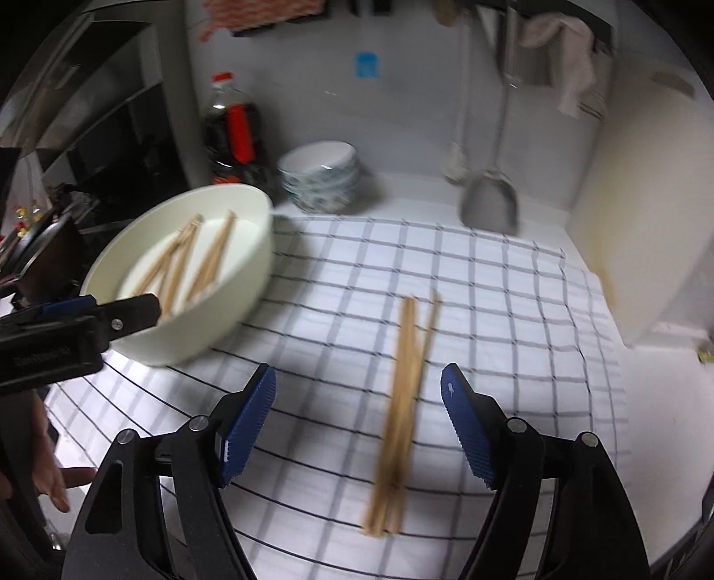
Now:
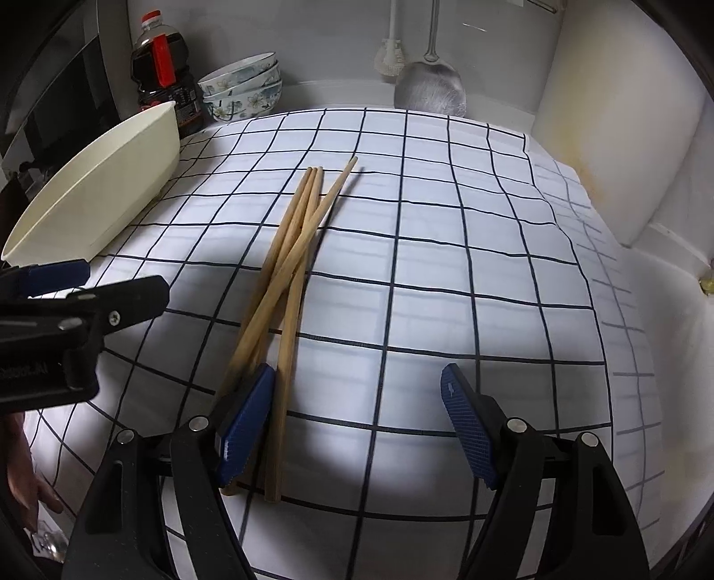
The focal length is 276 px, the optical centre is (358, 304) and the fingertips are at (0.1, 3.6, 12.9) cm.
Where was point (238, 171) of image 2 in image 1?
[335, 285]
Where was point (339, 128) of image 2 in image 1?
[419, 247]
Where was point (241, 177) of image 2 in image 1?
[341, 294]
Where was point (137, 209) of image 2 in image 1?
[247, 312]
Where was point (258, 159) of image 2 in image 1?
[351, 272]
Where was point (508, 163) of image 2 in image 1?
[548, 285]
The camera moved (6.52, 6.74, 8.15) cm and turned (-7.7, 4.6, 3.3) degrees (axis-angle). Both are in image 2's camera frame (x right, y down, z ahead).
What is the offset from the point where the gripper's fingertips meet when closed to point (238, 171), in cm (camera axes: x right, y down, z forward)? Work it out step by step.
Match in image 1: (335, 285)
Lens distortion: too large to triangulate
Estimated depth ~ 22.7 cm
Right of the camera ~ -11.8 cm
Down from the camera ~ -13.0 cm
Offset = (right, down, depth) - fingertips = (-11.8, -13.0, 22.7) - (0.1, 3.6, 12.9) = (-11.9, -16.6, 9.8) cm
Would the fingertips close on that exact spot? no
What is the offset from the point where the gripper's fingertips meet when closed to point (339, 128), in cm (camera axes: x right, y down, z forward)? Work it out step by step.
Match in image 1: (419, 247)
Lens distortion: too large to triangulate
Estimated depth ~ 25.3 cm
Right of the camera ~ -2.1 cm
Down from the camera ~ -19.0 cm
Offset = (right, down, depth) - fingertips = (-2.1, -19.0, 25.3) - (0.1, 3.6, 12.9) = (-2.2, -22.6, 12.4) cm
Would the fingertips close on that exact spot? no
